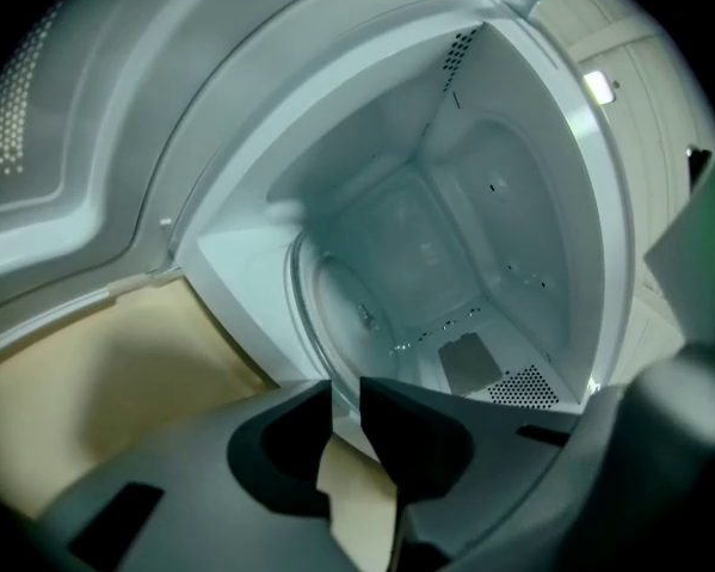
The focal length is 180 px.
What distance separates the surface at 334,450 from the camera (inches)? Roughly is fine. Number only.
5
Quick one: depth of the turntable plate seen at 324,300 (inches)? Roughly is fine. Number only.
6
Okay, the surface at 227,363 versus the surface at 468,357: which one's closer to the camera?
surface at 227,363
At what distance from the camera does the surface at 302,183 appear (inches)? Roughly is fine. Number only.
5
